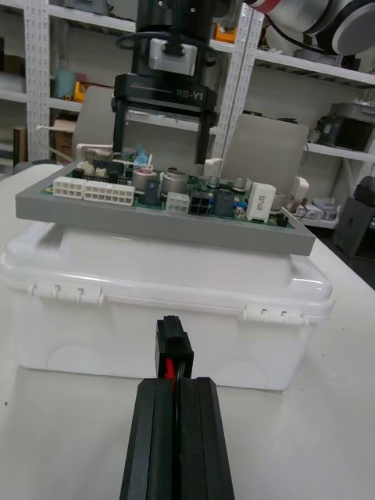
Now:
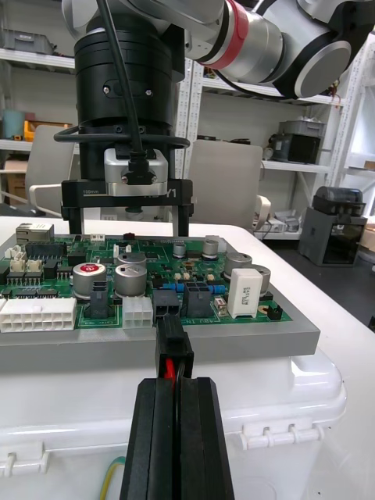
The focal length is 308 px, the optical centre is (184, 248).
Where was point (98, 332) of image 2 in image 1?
[149, 210]
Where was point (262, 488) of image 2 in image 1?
[255, 370]
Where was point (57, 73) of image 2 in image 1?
[110, 35]
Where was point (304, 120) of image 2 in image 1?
[359, 103]
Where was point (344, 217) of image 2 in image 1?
out of view
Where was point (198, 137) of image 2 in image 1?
[244, 112]
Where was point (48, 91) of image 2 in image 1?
[101, 54]
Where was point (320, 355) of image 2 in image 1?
[317, 268]
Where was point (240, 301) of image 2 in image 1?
[256, 206]
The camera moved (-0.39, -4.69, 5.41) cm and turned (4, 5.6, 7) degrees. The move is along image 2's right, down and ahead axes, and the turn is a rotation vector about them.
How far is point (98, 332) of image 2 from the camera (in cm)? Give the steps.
Same point in image 1: (149, 210)
Lens distortion: small
With the camera's turn undone = (149, 210) rotated by (-4, -5.6, -7) degrees = (115, 238)
Disparity in y = 238 − 332 = -94 px
Pixels from centre = 238 − 248 = -10 px
Depth = (focal length × move down − pixels from centre × move ahead) / disparity = (308 × (-4.69) − (-10) × 5.41) / (-94) = (-1444.52 − (-54.1)) / (-94) = -1390.42 / (-94) = 14.8 cm
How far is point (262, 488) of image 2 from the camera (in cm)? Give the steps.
Same point in image 1: (255, 370)
Lens distortion: too large to triangulate
Estimated depth ≈ 20.6 cm
